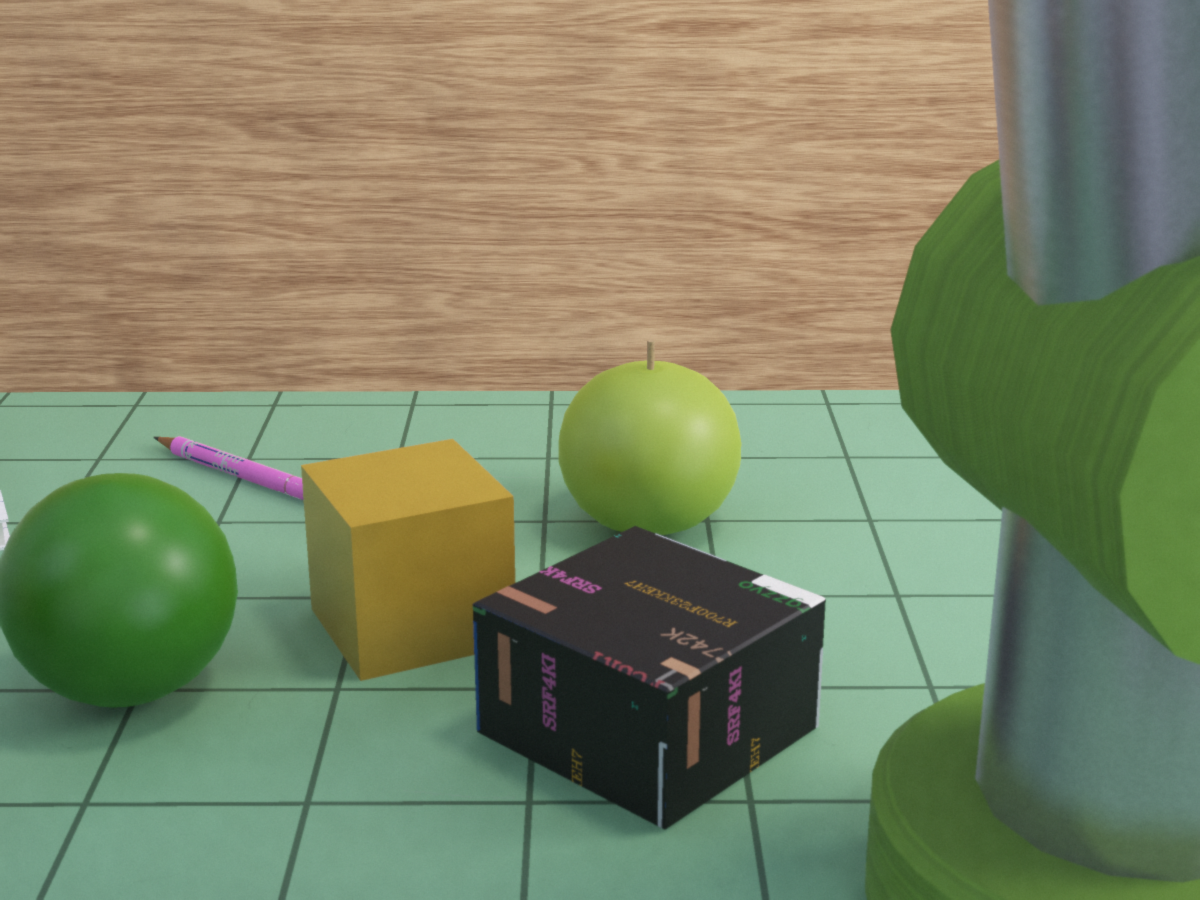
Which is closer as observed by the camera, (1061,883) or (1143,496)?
(1143,496)

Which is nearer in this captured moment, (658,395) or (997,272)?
(997,272)

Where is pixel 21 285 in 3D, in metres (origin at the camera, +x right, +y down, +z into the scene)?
(-0.348, -0.099, 1.022)

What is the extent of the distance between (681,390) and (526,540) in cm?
7.7

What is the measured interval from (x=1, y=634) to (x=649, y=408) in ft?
0.717

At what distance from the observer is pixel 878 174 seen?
3.280 feet

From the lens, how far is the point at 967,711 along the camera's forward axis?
42.2 centimetres

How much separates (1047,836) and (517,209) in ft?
2.278

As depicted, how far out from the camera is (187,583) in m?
0.465

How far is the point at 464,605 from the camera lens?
51.1 centimetres

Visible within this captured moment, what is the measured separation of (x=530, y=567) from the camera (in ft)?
1.883

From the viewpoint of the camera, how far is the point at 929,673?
50.8 cm

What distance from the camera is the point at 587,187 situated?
3.286 feet

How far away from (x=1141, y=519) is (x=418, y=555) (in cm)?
24.8

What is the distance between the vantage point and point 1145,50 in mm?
292

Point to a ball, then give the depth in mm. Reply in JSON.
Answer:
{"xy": [116, 589], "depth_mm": 454}

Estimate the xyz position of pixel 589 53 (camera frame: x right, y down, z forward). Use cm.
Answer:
(-0.6, -22.7, 97.2)

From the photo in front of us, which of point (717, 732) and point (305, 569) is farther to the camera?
point (305, 569)

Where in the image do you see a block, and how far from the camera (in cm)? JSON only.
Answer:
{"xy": [405, 553], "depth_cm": 49.6}
